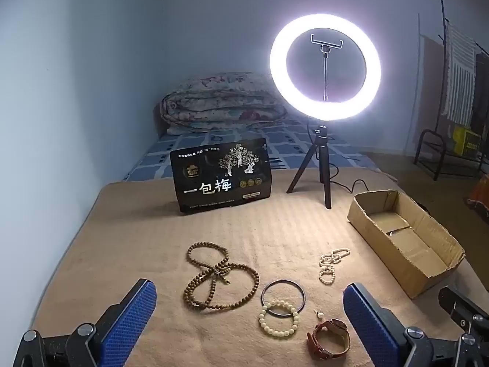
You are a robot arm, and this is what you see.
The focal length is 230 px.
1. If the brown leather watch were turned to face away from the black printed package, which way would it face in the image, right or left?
right
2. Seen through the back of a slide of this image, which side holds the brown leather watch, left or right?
left
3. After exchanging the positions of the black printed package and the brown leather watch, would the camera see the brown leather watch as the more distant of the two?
yes
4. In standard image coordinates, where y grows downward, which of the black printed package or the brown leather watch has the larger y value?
the brown leather watch
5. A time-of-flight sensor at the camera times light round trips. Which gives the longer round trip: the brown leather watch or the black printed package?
the black printed package
